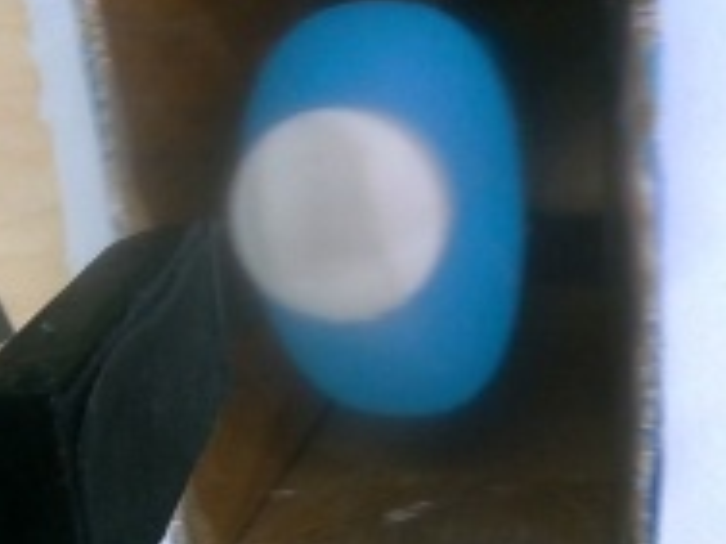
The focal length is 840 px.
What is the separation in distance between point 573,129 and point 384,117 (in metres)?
0.19

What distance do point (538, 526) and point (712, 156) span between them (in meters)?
0.17

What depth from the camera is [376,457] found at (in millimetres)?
233

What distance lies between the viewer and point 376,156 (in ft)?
0.39

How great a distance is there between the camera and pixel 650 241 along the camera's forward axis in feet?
0.47

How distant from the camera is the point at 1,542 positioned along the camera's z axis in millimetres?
71

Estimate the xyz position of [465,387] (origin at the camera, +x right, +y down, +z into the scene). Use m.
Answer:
(0.021, 0.023, 0.167)

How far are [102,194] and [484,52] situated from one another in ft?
0.81

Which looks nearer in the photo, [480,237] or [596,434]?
[480,237]

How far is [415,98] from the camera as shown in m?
0.14

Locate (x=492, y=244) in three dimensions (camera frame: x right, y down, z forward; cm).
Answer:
(2.3, -0.5, 14.5)

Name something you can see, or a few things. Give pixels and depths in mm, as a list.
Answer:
- box [430,503]: 206 mm

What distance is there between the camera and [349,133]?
119mm

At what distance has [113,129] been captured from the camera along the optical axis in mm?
162

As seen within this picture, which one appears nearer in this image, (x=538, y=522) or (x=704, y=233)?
(x=538, y=522)

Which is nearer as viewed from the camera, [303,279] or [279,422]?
[303,279]

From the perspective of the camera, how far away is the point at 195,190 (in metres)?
0.19

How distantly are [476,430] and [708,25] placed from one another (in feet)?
0.53
